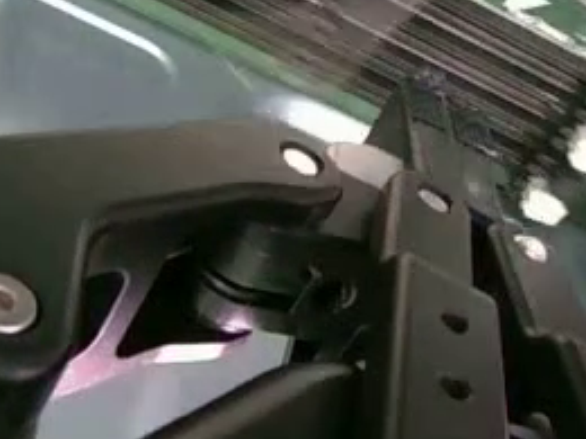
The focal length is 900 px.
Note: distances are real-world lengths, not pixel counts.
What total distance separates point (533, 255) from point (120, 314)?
5.7 centimetres

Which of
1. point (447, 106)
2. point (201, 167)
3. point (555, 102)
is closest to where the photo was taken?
point (201, 167)

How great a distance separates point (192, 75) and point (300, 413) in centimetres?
15.4

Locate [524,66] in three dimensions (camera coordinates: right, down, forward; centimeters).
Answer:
(5.6, -3.7, 21.1)

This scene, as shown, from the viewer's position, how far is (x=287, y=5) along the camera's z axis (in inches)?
8.40

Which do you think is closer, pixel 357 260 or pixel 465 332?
pixel 465 332

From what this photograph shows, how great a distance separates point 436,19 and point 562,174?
0.049 meters

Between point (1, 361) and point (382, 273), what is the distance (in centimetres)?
4.4

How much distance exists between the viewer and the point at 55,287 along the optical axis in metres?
0.077

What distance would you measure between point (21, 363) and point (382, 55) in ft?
0.533

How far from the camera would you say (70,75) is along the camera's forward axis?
20.8 cm

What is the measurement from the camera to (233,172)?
10.4 cm

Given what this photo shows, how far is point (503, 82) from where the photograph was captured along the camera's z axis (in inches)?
8.40

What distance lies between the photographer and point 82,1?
0.222 meters

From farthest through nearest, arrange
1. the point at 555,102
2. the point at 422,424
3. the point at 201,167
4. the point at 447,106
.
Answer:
the point at 555,102 → the point at 447,106 → the point at 201,167 → the point at 422,424

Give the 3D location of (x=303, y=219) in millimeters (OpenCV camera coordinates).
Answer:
(1, 0, 110)

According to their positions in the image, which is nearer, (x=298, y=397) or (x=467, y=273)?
(x=298, y=397)

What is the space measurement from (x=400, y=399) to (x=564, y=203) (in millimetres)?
158

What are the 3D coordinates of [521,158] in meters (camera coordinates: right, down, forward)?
(0.059, -0.016, 0.227)

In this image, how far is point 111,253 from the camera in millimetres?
91

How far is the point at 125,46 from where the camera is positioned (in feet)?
0.723

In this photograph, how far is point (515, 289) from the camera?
0.111m

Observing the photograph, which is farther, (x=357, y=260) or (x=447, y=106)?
(x=447, y=106)
